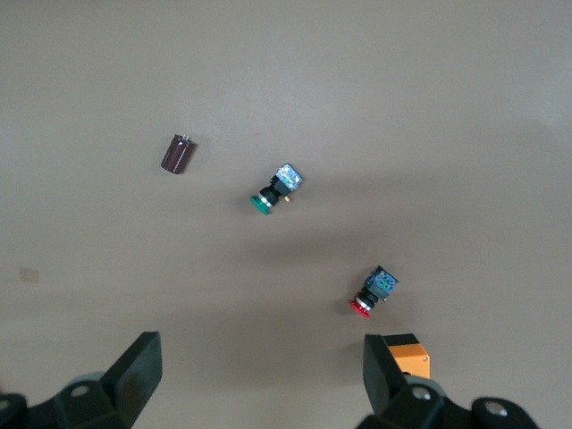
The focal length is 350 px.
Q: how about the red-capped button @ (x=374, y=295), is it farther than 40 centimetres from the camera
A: yep
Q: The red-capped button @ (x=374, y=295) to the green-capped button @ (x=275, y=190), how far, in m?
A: approximately 0.223 metres
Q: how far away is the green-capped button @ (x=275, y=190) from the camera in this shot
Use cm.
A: approximately 50.2 centimetres
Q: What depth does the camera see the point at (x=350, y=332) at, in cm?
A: approximately 57.6 centimetres
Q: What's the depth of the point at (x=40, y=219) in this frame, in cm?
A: approximately 53.3 centimetres
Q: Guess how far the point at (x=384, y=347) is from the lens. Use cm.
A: approximately 13.3 centimetres
